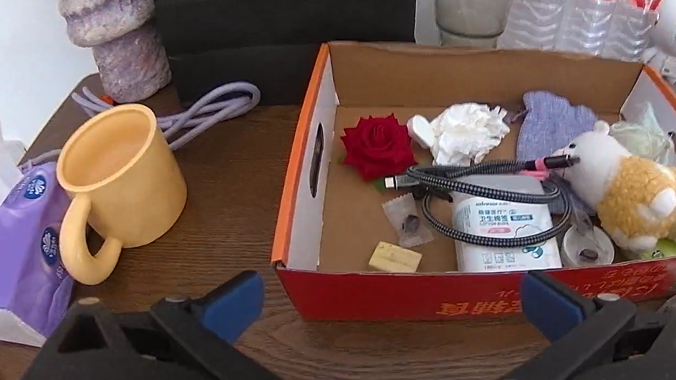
Does the width of the red flower located at (378,142) exceed 6.8 cm? (yes/no)
Answer: No
